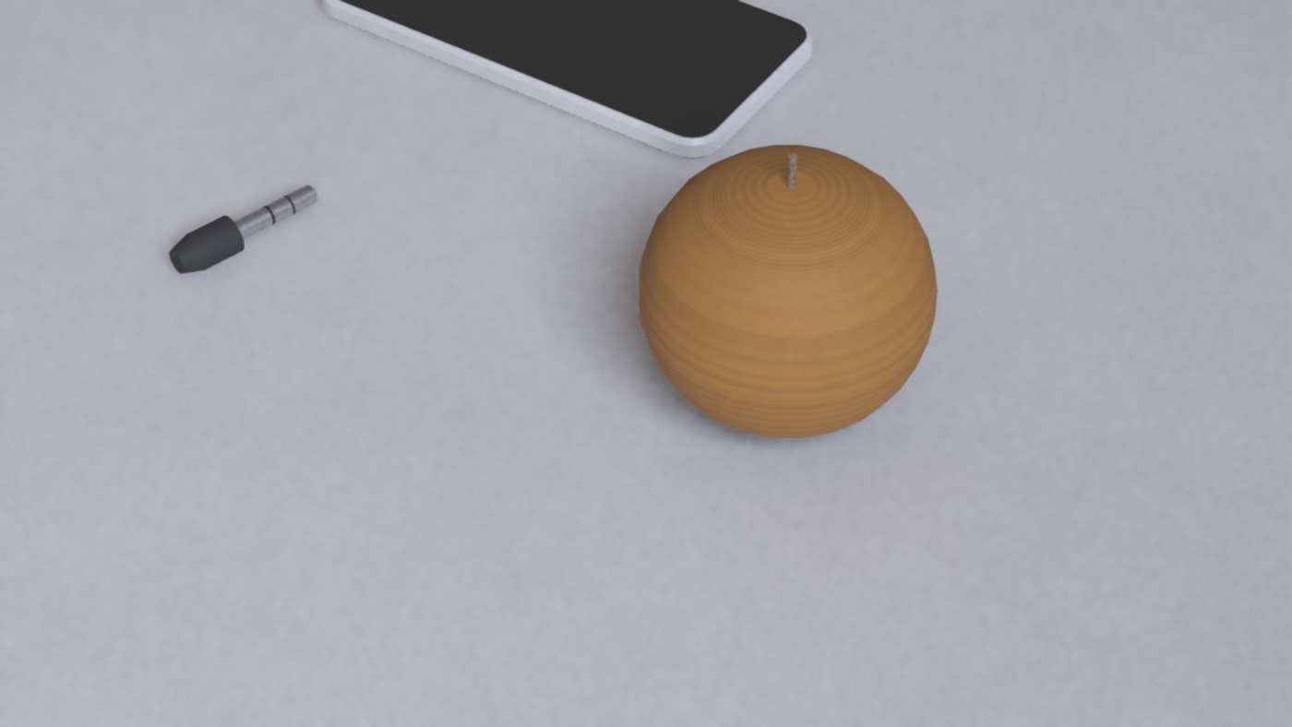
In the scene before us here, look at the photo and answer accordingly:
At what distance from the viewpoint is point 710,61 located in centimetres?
84.9

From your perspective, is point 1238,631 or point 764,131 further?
point 764,131

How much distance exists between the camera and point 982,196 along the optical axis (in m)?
0.811

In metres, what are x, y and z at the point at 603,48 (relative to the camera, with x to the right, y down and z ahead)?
(-0.014, -0.104, 0.854)

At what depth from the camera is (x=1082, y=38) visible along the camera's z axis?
2.857 ft

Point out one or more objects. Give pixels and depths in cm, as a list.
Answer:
- plug (233, 233): 78.4 cm

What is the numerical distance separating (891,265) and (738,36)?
0.627ft

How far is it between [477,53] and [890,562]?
0.823ft

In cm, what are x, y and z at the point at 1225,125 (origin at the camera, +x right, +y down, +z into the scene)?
(18.8, -7.7, 83.6)

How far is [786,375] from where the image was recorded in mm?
687

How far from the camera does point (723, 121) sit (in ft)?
2.709

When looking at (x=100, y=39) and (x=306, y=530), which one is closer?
(x=306, y=530)

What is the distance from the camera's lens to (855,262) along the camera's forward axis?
0.684 m

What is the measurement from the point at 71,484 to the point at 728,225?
199 millimetres

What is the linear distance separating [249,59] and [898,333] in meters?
0.280

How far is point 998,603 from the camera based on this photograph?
0.688 meters

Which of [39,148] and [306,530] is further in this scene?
[39,148]

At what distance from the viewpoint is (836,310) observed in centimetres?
68.2
